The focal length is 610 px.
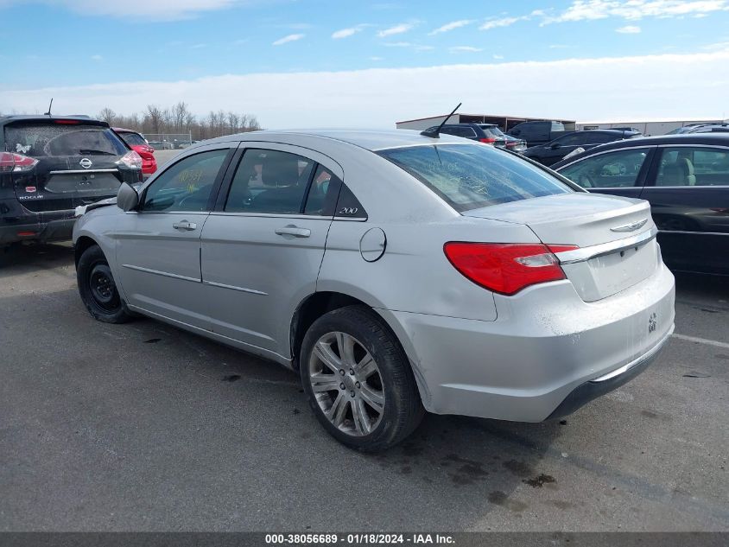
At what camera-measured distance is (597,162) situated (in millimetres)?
6572

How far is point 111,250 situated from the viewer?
489 cm

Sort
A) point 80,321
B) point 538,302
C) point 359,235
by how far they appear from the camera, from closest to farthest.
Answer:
point 538,302 < point 359,235 < point 80,321

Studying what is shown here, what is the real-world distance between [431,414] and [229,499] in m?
1.31

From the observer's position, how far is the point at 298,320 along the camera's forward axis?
3404mm

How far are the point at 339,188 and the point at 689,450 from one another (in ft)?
7.38

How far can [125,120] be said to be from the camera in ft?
232

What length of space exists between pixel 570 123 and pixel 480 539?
52125 millimetres

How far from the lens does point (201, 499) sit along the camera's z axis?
2789 millimetres

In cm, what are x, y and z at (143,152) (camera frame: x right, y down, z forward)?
(-471, -258, 1311)

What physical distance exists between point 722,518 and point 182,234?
11.0 feet

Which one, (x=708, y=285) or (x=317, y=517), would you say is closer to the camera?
(x=317, y=517)

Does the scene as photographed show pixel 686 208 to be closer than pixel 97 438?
No

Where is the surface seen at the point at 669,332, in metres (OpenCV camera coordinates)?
(1.64, 0.32, 3.30)

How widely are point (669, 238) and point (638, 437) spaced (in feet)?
10.3

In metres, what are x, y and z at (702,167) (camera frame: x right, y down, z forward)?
(3.16, -0.99, 5.75)

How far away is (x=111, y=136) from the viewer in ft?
26.2

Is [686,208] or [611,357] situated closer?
[611,357]

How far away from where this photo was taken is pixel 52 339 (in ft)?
16.4

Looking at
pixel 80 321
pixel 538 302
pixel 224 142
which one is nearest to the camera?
pixel 538 302

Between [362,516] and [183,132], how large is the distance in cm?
6718

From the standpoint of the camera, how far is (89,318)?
5.53 m

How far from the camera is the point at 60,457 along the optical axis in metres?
3.17
